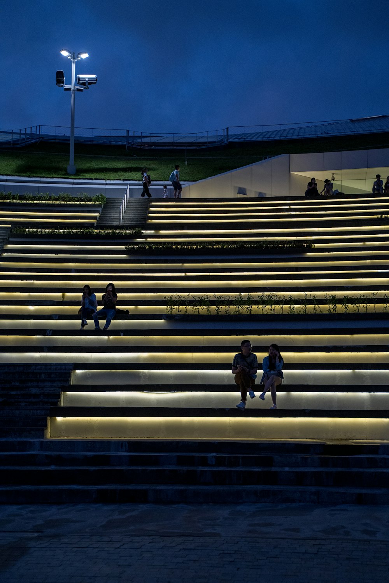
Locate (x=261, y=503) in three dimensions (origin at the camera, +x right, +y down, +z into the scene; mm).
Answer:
(828, 2605, 7324)

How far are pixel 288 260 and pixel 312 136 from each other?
876 inches

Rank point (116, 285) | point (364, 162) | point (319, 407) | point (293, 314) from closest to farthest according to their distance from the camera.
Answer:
point (319, 407)
point (293, 314)
point (116, 285)
point (364, 162)

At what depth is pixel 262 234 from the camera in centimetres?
1750

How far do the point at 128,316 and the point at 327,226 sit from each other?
27.1 ft

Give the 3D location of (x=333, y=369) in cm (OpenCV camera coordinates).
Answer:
(229, 130, 987)

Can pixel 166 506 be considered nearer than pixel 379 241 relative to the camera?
Yes

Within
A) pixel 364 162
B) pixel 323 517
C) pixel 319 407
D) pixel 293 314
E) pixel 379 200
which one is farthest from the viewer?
pixel 364 162

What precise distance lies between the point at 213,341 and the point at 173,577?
6.47 meters

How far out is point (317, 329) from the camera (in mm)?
11109

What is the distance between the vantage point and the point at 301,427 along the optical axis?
8.87 meters

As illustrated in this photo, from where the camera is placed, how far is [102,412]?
912cm

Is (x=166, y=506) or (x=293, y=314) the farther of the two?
(x=293, y=314)

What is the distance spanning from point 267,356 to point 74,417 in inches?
123

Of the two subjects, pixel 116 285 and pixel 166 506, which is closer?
pixel 166 506

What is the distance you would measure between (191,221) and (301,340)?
921 cm

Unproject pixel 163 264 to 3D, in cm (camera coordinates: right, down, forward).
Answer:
(-81, -69, 1537)

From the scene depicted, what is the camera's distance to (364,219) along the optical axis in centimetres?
1759

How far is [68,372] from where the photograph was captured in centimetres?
1006

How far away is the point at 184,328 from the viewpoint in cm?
1182

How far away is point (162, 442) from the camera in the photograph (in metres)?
8.29

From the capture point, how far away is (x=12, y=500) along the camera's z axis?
7398 millimetres

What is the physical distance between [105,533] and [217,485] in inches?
77.5
